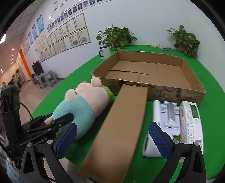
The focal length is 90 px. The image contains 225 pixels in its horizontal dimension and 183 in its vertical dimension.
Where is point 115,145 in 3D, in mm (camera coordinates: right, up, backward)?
(5, -86, -139)

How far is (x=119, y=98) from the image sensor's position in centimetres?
22.5

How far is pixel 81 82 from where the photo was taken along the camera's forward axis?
0.46 m

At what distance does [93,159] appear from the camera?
0.12m

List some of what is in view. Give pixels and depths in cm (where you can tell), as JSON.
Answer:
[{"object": "wide open cardboard tray box", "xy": [149, 72], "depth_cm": 40.8}, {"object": "long closed cardboard box", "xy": [120, 126], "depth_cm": 16.7}, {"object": "white stand", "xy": [170, 114], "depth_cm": 20.2}, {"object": "white mug", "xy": [104, 52], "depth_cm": 63.7}, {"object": "white-green carton", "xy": [191, 119]}]

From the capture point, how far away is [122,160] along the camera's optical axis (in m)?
0.12

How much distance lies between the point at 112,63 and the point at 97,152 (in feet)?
1.50

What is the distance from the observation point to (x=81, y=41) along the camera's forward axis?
1.36 m

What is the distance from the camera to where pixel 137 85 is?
25.0 cm

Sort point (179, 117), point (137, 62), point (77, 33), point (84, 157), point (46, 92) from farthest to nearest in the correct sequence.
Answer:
1. point (46, 92)
2. point (77, 33)
3. point (137, 62)
4. point (179, 117)
5. point (84, 157)

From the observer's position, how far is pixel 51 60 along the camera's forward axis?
2036 millimetres

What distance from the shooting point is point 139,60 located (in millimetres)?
510

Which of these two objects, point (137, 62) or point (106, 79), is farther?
point (137, 62)

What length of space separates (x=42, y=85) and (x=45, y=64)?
2.657 feet

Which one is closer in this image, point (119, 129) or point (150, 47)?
point (119, 129)

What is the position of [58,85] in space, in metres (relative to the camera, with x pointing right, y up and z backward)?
(-0.366, 0.082, -0.506)

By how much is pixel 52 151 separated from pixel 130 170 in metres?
0.18

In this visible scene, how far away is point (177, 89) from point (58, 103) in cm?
47.9
